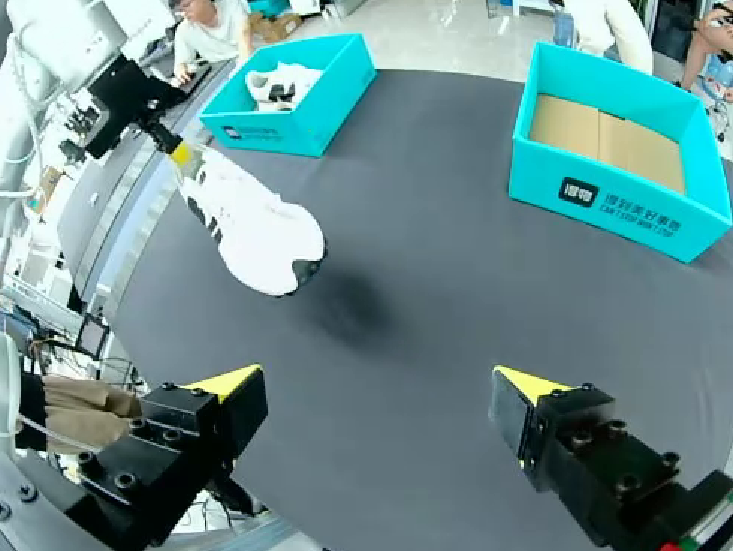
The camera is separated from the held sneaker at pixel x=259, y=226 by 29.8 centimeters.
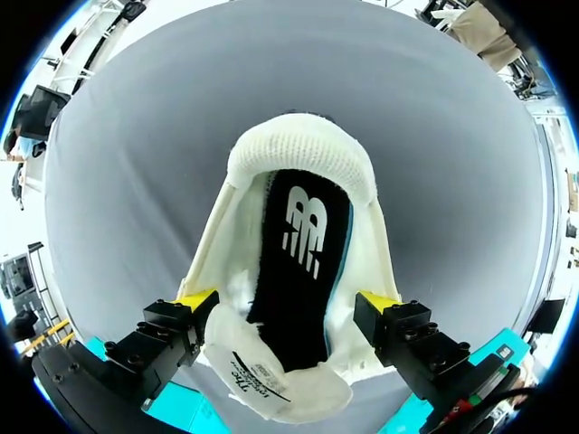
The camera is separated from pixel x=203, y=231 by 16.9 centimeters.
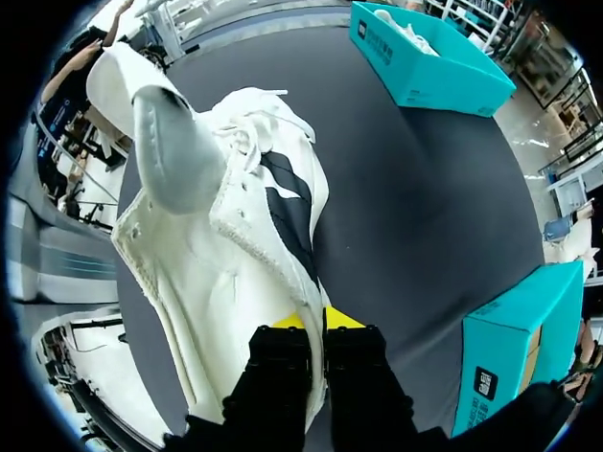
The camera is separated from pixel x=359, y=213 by 27.0 centimeters.
